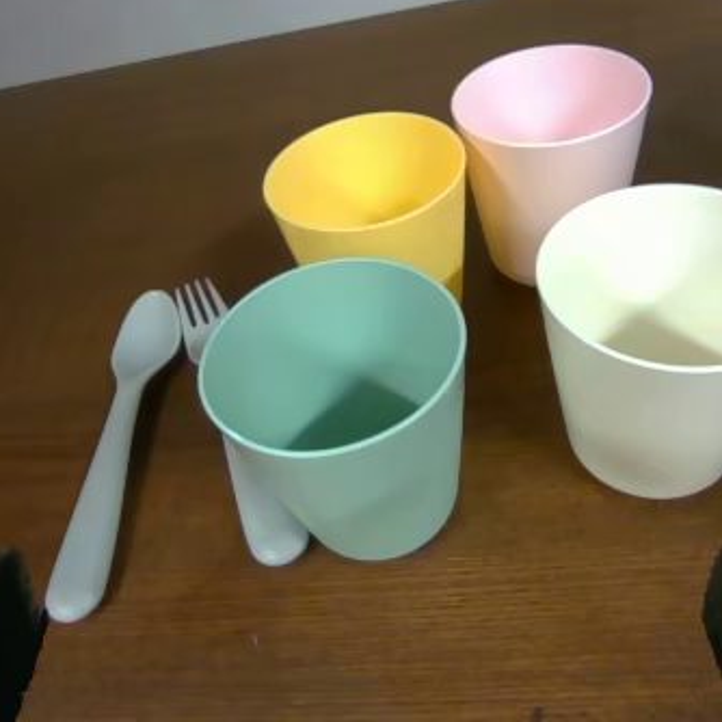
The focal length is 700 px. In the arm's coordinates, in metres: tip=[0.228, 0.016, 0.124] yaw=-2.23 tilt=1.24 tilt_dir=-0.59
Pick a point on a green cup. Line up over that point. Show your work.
Green cup: pixel (331, 364)
Spot straight below the gripper: below the image
Gap right in the image ~ -0.034 m
Gap up in the image ~ 0.125 m
Image right, in the arm's axes = (cos(yaw), sin(yaw)) = (cos(-2.23), sin(-2.23)) = (-0.612, -0.790)
Image up, in the arm's axes = (-sin(yaw), cos(yaw)) = (0.790, -0.612)
Move = gap right * image right + gap up * image up = -0.034 * (-0.612, -0.790) + 0.125 * (0.790, -0.612) = (0.120, -0.050) m
Target = tip + move = (0.228, 0.016) + (0.120, -0.050) = (0.348, -0.034) m
Length of the move = sqrt(0.120**2 + (-0.050)**2) = 0.130 m
Lined up before the move (within 0.02 m)? 0.130 >= 0.02, so no
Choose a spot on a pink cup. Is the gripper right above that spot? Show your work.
Pink cup: pixel (547, 104)
Spot straight below the gripper: below the image
Gap right in the image ~ 0.061 m
Gap up in the image ~ 0.247 m
Image right, in the arm's axes = (cos(yaw), sin(yaw)) = (cos(-2.23), sin(-2.23)) = (-0.612, -0.790)
Image up, in the arm's axes = (-sin(yaw), cos(yaw)) = (0.790, -0.612)
Move = gap right * image right + gap up * image up = 0.061 * (-0.612, -0.790) + 0.247 * (0.790, -0.612) = (0.158, -0.199) m
Target = tip + move = (0.228, 0.016) + (0.158, -0.199) = (0.386, -0.183) m
Length of the move = sqrt(0.158**2 + (-0.199)**2) = 0.254 m
Lined up (within 0.02 m)? 0.254 >= 0.02, so no
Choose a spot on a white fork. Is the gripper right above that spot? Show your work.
White fork: pixel (275, 535)
Spot straight below the gripper: below the image
Gap right in the image ~ -0.062 m
Gap up in the image ~ 0.083 m
Image right, in the arm's axes = (cos(yaw), sin(yaw)) = (cos(-2.23), sin(-2.23)) = (-0.612, -0.790)
Image up, in the arm's axes = (-sin(yaw), cos(yaw)) = (0.790, -0.612)
Move = gap right * image right + gap up * image up = -0.062 * (-0.612, -0.790) + 0.083 * (0.790, -0.612) = (0.104, -0.002) m
Target = tip + move = (0.228, 0.016) + (0.104, -0.002) = (0.332, 0.014) m
Length of the move = sqrt(0.104**2 + (-0.002)**2) = 0.104 m
Lined up (within 0.02 m)? 0.104 >= 0.02, so no
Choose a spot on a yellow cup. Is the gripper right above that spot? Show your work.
Yellow cup: pixel (366, 178)
Spot straight below the gripper: below the image
Gap right in the image ~ -0.020 m
Gap up in the image ~ 0.214 m
Image right, in the arm's axes = (cos(yaw), sin(yaw)) = (cos(-2.23), sin(-2.23)) = (-0.612, -0.790)
Image up, in the arm's axes = (-sin(yaw), cos(yaw)) = (0.790, -0.612)
Move = gap right * image right + gap up * image up = -0.020 * (-0.612, -0.790) + 0.214 * (0.790, -0.612) = (0.181, -0.115) m
Target = tip + move = (0.228, 0.016) + (0.181, -0.115) = (0.409, -0.099) m
Length of the move = sqrt(0.181**2 + (-0.115)**2) = 0.214 m
Lined up (within 0.02 m)? 0.214 >= 0.02, so no
